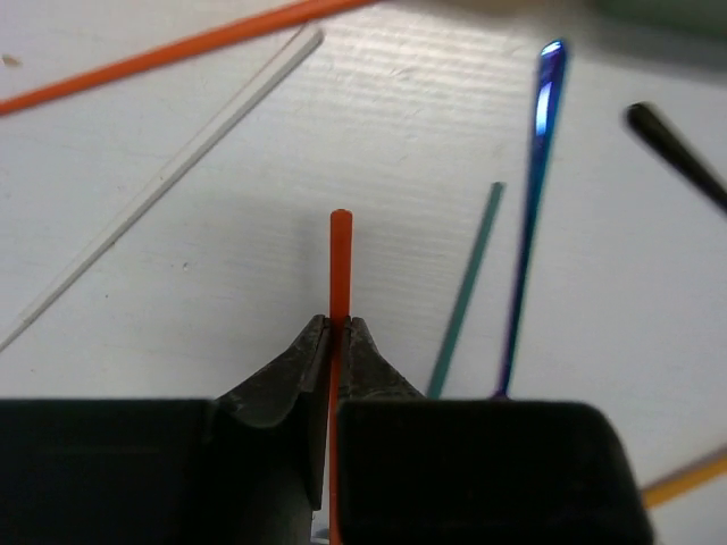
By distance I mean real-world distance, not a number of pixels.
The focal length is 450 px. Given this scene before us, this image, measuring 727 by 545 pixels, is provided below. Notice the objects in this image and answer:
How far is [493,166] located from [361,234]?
0.062 metres

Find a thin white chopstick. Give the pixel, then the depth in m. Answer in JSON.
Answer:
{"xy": [172, 175], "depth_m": 0.184}

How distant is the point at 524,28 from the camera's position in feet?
0.561

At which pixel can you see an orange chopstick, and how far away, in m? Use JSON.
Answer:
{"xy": [172, 51], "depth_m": 0.173}

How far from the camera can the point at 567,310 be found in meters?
0.203

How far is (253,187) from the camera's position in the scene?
0.189 meters

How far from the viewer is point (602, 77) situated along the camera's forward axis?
0.176 metres

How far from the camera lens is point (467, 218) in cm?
19.2

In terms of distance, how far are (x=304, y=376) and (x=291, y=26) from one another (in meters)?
0.142

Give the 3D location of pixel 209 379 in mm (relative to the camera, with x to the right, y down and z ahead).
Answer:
(-70, 50, 214)

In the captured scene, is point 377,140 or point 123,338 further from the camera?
point 123,338

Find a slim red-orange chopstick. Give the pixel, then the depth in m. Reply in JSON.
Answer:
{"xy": [339, 256], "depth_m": 0.144}

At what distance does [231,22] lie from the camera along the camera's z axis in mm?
170

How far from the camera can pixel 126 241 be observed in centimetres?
19.6

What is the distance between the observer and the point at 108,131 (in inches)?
7.20

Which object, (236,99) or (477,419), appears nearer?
(477,419)

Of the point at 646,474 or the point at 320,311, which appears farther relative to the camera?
the point at 646,474

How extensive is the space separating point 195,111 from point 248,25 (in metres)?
0.039

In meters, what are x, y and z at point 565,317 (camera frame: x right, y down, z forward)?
(0.097, 0.019, 0.204)

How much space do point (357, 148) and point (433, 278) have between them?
0.066 metres
